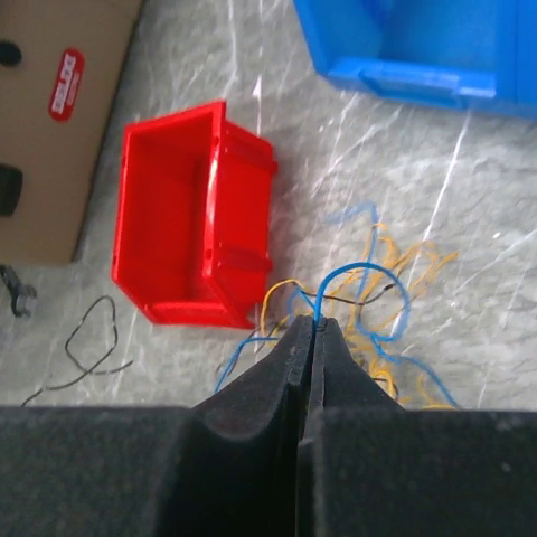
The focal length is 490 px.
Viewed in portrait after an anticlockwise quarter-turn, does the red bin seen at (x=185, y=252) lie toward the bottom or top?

bottom

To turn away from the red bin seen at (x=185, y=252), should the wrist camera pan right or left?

right

